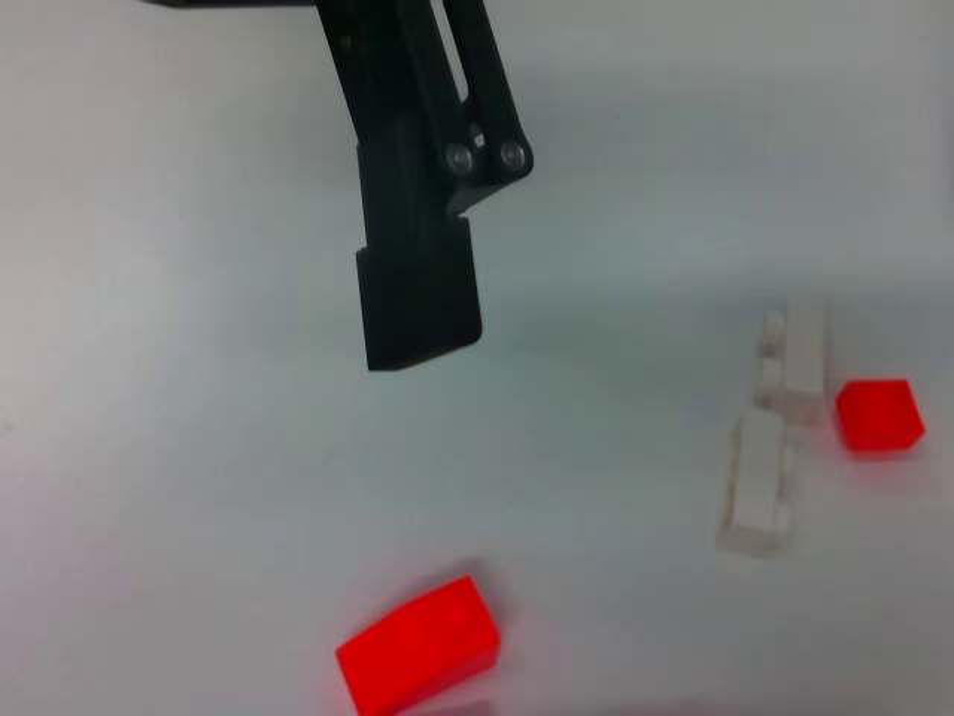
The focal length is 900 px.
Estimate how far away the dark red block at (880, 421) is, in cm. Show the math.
Real size ≈ 1.8 cm
Edge pixels: (879, 381), (882, 453)
Size in pixels = √((882 - 879)² + (453 - 381)²) = 72 px
Distance from the camera = focal length · real size / size in pixels = 900 · 1.8 / 72 = 22.5 cm
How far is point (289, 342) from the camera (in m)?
0.236
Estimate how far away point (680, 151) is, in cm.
28.1
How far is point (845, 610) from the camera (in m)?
0.204
